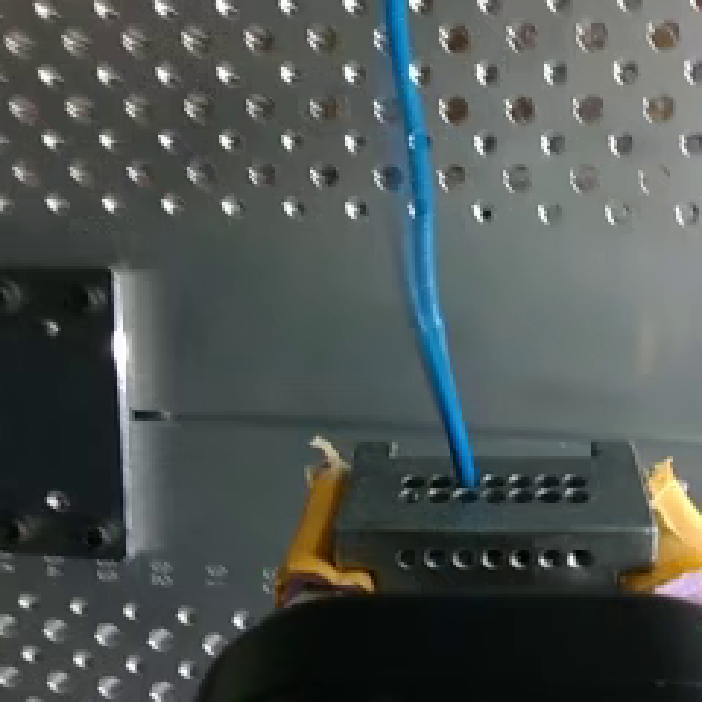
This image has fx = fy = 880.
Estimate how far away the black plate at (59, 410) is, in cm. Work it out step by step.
Real span ≈ 9.7 cm
Opposite edges: (46, 269), (53, 555)
Span in the image = √((53 - 46)² + (555 - 269)²) = 286 px
Depth = focal length × real span / span in the image = 880 × 9.7 / 286 = 29.8 cm
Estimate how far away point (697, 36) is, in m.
0.249
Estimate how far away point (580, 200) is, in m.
0.261
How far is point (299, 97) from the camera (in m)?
0.269
